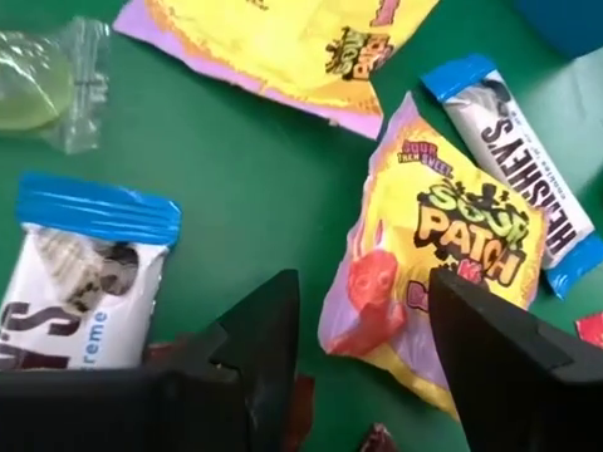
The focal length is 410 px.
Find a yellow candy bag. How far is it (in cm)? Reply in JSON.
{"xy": [444, 219], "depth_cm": 11.1}
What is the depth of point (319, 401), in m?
0.10
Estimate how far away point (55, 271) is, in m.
0.09
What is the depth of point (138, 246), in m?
0.09
